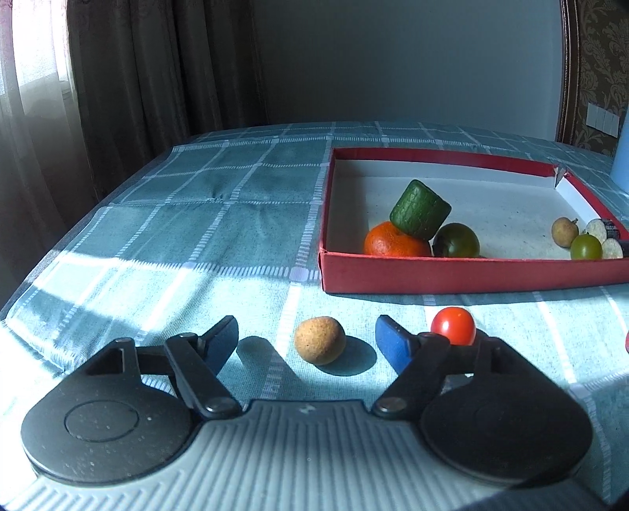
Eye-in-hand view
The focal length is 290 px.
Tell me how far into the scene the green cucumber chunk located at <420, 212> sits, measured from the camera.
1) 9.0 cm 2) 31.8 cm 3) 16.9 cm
3)
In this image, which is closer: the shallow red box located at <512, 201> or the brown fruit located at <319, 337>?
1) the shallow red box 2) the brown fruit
2)
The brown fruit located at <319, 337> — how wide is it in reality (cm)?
2.6 cm
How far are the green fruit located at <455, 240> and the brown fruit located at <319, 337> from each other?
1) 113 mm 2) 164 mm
1)
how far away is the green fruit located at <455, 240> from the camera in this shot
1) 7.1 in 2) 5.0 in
1)
